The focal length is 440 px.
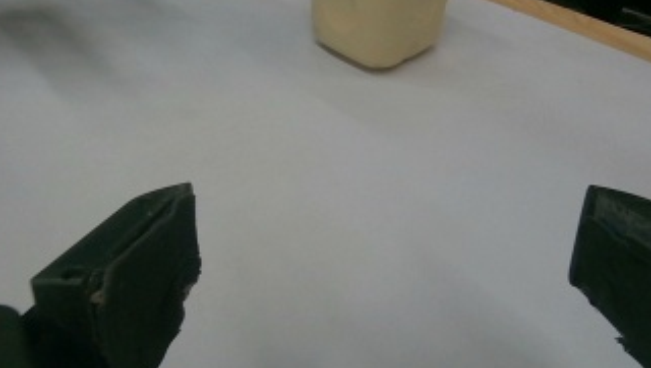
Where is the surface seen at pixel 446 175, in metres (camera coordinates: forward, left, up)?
(0.247, -0.068, 0.005)

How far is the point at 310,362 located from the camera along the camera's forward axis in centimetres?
17.3

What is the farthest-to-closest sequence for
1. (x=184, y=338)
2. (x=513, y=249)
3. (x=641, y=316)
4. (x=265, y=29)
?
(x=265, y=29)
(x=513, y=249)
(x=184, y=338)
(x=641, y=316)

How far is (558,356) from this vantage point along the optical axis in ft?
0.57

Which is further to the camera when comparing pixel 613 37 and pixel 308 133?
pixel 613 37

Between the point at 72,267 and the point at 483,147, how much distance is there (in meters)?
0.24

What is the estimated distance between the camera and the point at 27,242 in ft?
0.70

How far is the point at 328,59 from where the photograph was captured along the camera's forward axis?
335 mm

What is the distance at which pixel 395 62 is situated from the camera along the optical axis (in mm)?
316

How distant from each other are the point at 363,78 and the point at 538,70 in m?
0.14

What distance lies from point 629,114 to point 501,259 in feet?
0.56

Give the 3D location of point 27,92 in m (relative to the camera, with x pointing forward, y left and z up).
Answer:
(0.299, 0.198, 0.061)

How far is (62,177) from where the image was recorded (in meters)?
0.24

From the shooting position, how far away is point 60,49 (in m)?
0.34

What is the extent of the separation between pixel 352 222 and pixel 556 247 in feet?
0.33

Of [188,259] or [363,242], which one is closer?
[188,259]

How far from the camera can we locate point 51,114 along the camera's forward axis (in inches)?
11.14

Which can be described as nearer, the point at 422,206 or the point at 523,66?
the point at 422,206

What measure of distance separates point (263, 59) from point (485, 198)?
0.19 metres

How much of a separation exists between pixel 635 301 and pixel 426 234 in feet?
0.48

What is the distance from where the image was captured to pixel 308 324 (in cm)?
18.4

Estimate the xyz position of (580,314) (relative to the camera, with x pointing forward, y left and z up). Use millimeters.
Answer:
(187, -110, -56)

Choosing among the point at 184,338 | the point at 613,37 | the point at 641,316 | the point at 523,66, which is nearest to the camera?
the point at 641,316
